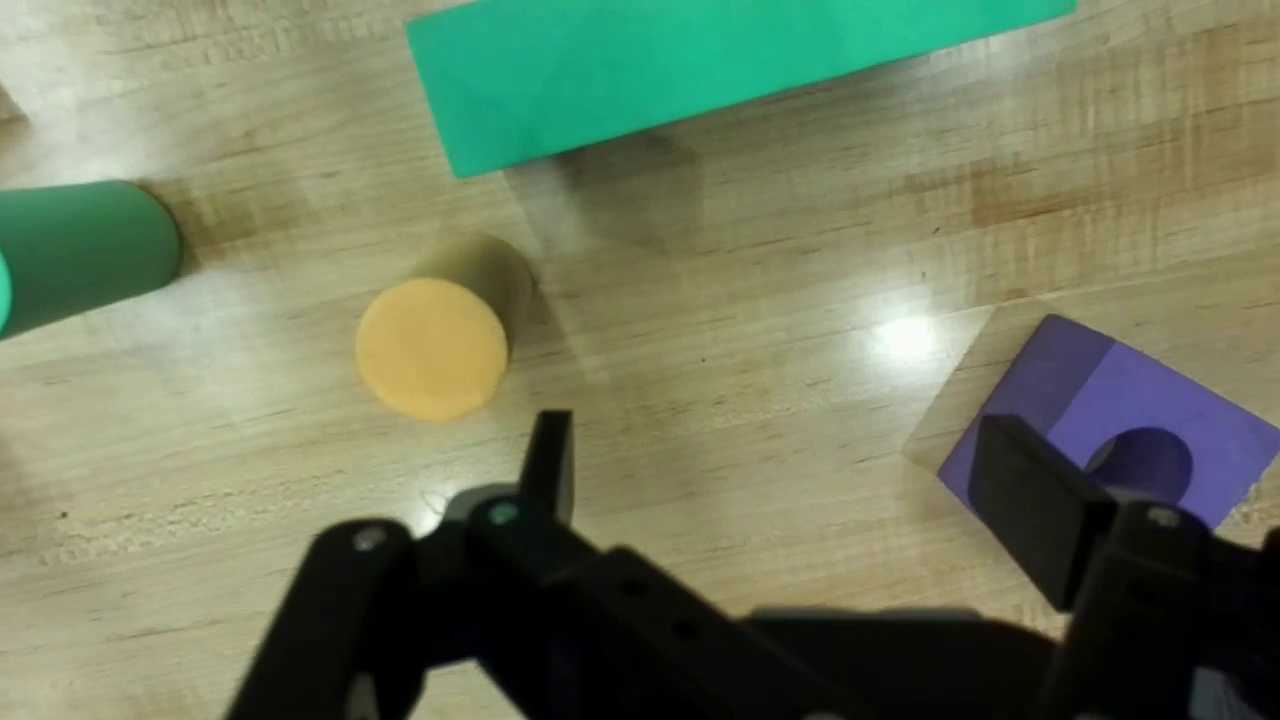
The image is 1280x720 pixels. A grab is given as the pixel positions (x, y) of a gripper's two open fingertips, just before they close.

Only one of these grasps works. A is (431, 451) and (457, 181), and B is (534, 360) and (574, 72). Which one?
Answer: A

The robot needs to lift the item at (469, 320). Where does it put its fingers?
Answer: [[373, 254], [534, 393]]

